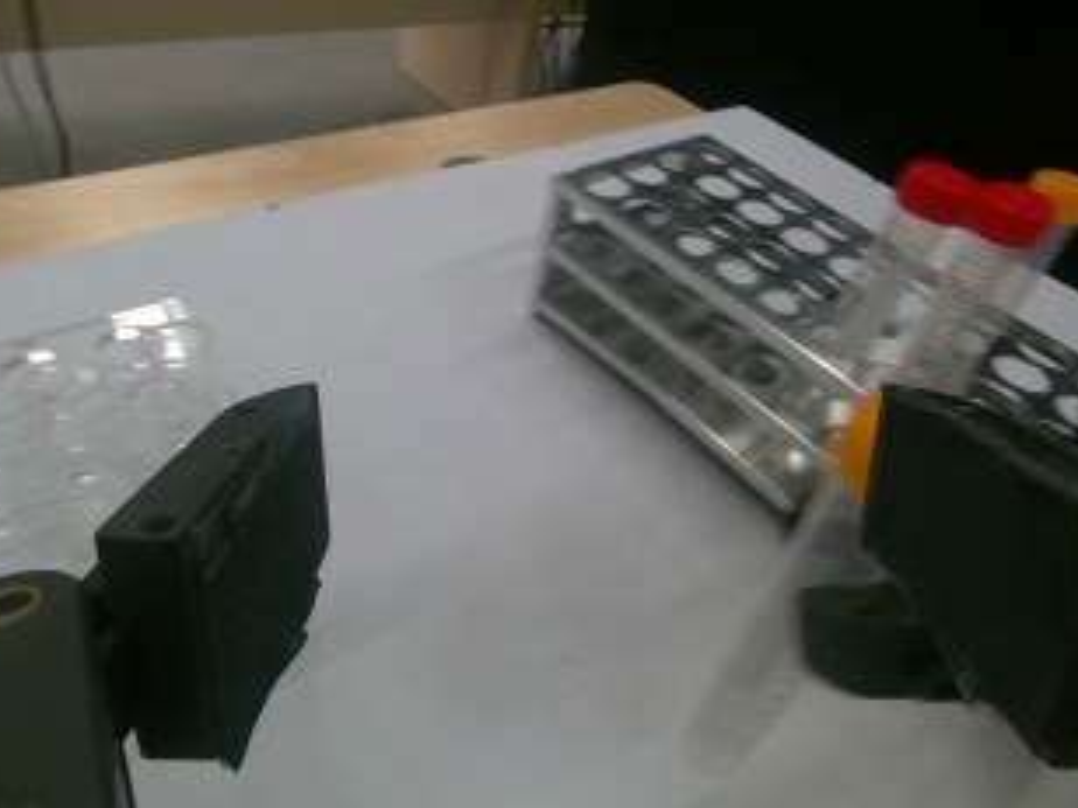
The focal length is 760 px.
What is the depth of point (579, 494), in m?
0.292
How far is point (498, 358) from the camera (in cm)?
34.2
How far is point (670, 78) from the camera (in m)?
1.369
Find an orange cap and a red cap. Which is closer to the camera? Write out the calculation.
Orange cap: pixel (1076, 197), depth ≈ 24.6 cm
Red cap: pixel (932, 187), depth ≈ 21.3 cm
Comparison: 21.3 < 24.6
Closer: red cap
